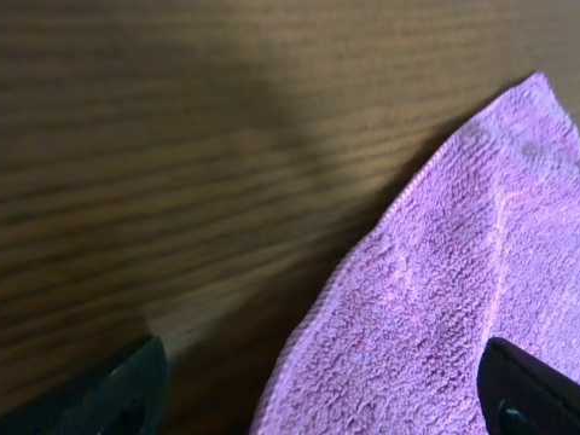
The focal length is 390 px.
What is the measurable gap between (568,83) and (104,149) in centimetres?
24.6

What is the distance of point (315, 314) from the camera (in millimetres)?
126

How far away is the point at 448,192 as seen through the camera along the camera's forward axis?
156 millimetres

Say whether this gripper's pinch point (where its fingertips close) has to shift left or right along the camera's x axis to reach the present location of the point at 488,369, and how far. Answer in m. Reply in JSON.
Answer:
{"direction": "right", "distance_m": 0.040}

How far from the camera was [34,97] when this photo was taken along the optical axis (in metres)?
0.098

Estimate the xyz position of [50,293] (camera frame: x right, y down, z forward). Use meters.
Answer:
(-0.058, 0.018, 0.098)

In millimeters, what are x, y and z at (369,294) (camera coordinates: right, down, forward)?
(28, 27, 136)

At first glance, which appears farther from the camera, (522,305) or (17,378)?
(522,305)

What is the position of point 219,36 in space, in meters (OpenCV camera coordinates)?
(-0.021, -0.055, 0.120)

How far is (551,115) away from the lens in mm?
199

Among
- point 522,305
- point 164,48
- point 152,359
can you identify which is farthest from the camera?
point 522,305

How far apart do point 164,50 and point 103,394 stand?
8.8 centimetres

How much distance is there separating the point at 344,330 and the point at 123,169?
0.084 m

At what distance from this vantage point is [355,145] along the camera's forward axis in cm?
14.3

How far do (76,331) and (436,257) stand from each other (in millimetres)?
123

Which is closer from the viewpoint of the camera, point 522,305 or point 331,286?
point 331,286

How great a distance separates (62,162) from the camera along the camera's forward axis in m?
0.100

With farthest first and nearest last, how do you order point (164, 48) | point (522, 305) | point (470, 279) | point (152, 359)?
point (522, 305) > point (470, 279) > point (164, 48) > point (152, 359)

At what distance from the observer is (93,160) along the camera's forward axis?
10.4 cm

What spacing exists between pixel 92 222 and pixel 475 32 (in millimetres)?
180

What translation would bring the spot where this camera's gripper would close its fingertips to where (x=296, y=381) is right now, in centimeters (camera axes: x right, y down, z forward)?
(-0.4, 1.7, 2.7)

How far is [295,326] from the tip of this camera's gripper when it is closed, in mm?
35

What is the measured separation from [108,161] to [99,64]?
0.025m

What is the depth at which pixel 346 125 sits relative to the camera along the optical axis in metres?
0.141

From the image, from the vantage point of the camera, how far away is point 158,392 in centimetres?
9.6

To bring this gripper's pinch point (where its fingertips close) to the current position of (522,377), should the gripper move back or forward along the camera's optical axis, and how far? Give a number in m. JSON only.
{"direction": "back", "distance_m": 0.023}

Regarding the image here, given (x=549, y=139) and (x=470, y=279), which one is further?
(x=549, y=139)
